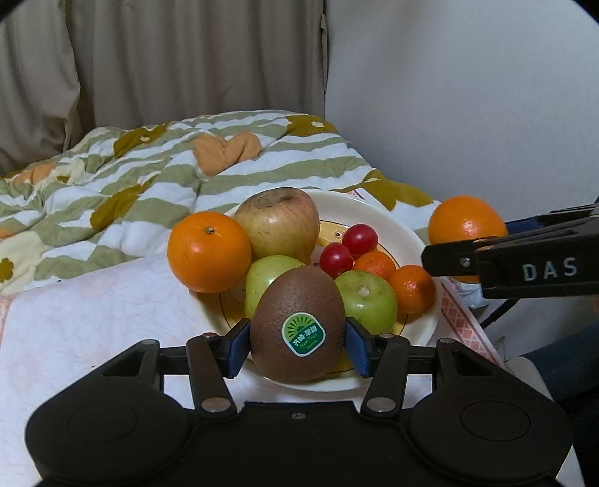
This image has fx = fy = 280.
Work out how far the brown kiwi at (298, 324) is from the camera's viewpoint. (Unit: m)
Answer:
0.129 m
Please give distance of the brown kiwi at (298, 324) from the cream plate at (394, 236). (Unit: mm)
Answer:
168 mm
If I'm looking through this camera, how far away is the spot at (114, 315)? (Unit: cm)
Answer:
20.6 cm
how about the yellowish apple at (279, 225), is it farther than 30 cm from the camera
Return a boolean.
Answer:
false
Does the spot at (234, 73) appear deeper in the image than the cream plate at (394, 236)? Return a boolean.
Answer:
true
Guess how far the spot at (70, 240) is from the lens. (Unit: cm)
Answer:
50.7 cm
